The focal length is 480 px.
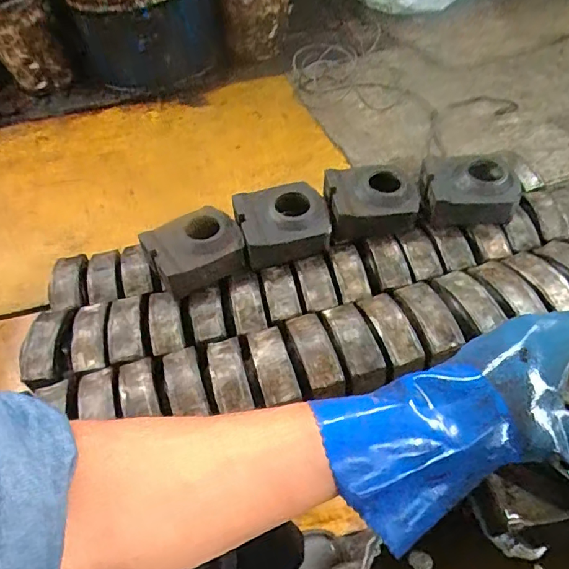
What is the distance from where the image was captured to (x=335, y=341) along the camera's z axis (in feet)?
2.872

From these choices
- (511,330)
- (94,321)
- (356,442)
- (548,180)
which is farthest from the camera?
(548,180)

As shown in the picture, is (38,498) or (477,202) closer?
(38,498)

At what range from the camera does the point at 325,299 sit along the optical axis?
0.949 meters

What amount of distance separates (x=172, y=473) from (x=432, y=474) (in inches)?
6.44

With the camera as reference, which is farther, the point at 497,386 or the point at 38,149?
the point at 38,149

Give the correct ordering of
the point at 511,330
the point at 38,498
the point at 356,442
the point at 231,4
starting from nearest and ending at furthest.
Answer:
1. the point at 38,498
2. the point at 356,442
3. the point at 511,330
4. the point at 231,4

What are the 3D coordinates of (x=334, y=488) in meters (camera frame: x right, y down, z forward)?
(0.032, 0.129, 0.303)

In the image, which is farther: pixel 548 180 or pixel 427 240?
pixel 548 180

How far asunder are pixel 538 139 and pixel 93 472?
5.530 ft

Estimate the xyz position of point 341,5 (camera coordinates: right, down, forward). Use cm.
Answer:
(26.9, -132.2, 227.1)

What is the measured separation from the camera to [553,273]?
0.921 m

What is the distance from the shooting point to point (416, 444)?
303 mm

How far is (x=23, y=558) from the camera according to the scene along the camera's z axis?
0.743 ft

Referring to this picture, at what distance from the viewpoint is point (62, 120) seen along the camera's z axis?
1883 millimetres

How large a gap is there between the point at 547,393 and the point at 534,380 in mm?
12

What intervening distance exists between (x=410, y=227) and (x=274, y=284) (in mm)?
319

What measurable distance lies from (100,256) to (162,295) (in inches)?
8.97

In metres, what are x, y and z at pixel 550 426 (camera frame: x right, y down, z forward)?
(0.167, 0.089, 0.300)

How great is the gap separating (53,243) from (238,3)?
3.779 ft

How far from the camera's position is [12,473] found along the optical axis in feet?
0.773

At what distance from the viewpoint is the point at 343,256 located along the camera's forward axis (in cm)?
100.8

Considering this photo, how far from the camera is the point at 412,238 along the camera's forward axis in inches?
40.25
